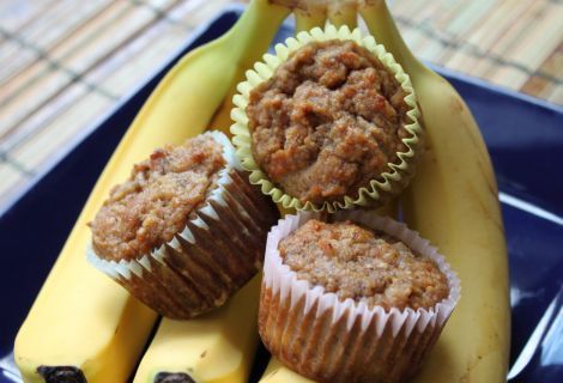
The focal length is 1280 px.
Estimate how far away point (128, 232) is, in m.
0.452
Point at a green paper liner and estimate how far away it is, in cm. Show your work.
Position in the image: (377, 184)
Edge pixels: (248, 77), (413, 172)
Span in the image = √((413 - 248)² + (172 - 77)²) = 190 px
Physical span ≈ 6.9 cm
Depth = focal length · physical span / span in the image = 1280 · 6.9 / 190 = 46.5 cm
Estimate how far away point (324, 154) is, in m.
0.451
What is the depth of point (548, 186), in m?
0.567
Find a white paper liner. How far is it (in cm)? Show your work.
Position in the image: (361, 309)
Edge pixels: (265, 259), (456, 299)
Span in the image = √((456 - 265)² + (299 - 259)²) = 195 px
Physical span ≈ 6.6 cm
Depth = focal length · physical span / span in the image = 1280 · 6.6 / 195 = 43.3 cm
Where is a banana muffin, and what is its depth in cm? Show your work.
Position in the image: (183, 228)
Edge pixels: (126, 287), (241, 170)
Span in the image = √((241 - 126)² + (287 - 170)²) = 164 px
Physical span ≈ 5.9 cm
Depth = focal length · physical span / span in the image = 1280 · 5.9 / 164 = 46.0 cm
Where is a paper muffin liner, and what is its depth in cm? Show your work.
Position in the image: (201, 249)
Edge pixels: (146, 304), (261, 194)
Span in the image = √((261 - 146)² + (304 - 194)²) = 159 px
Physical span ≈ 5.7 cm
Depth = focal length · physical span / span in the image = 1280 · 5.7 / 159 = 45.9 cm
